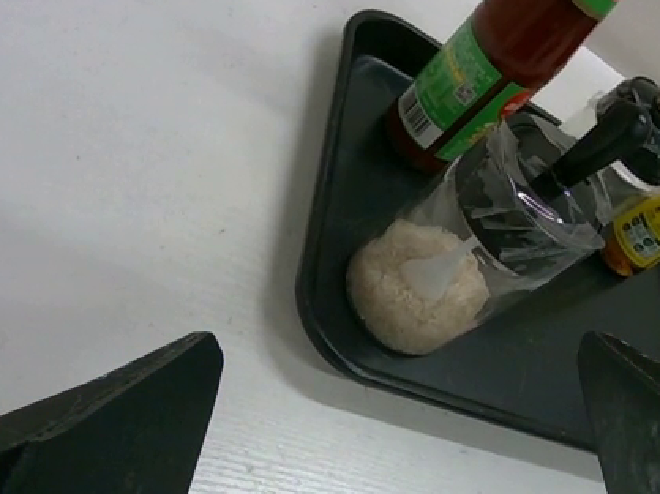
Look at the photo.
Input: Which way should I jog the tool to line it up with the red bottle at (x=531, y=24), left or right? Reply in plain English.
Output: Right, no doubt.
Input: What distance separates the red bottle at (x=531, y=24) from the camera? Reply in plain English.
Output: 0.283 m from the camera.
